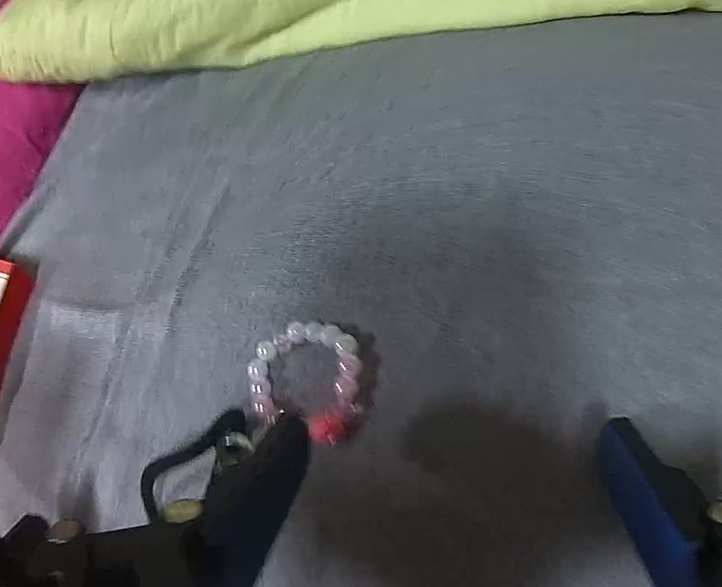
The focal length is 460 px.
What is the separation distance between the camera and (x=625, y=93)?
17.3cm

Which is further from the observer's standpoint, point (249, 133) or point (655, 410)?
point (249, 133)

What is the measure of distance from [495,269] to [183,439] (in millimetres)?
144

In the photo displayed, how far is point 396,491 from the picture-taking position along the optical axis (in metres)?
0.133

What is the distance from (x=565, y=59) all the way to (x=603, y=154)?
0.251 ft

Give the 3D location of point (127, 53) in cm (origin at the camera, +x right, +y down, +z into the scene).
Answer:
(-21.0, -19.9, 31.4)

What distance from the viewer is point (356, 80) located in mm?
252

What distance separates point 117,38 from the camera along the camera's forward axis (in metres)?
0.301

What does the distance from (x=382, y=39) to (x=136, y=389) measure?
0.844ft

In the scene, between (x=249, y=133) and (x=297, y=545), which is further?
(x=249, y=133)

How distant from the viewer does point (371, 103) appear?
0.234 m

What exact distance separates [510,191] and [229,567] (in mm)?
158

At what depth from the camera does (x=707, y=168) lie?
5.50 inches

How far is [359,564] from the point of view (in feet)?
0.412

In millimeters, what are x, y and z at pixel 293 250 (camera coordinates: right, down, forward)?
(-30, -19, 200)

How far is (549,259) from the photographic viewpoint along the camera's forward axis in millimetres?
149

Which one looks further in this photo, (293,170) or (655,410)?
(293,170)

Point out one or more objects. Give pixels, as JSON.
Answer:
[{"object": "hair tie", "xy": [183, 459]}, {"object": "pink-white bracelet", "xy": [310, 379]}]
